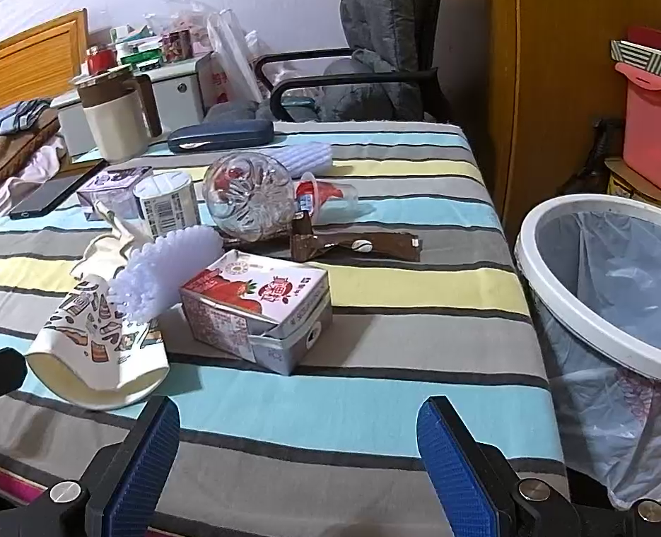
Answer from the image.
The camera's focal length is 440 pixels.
[INFO] distance camera to the white bin located at (645, 308): 36.2 centimetres
[INFO] nearest pick (the brown wrapper located at (355, 248), the strawberry milk carton located at (258, 301)): the strawberry milk carton
[INFO] distance the crushed patterned paper cup located at (95, 347) to the white bin located at (645, 308): 47.8 centimetres
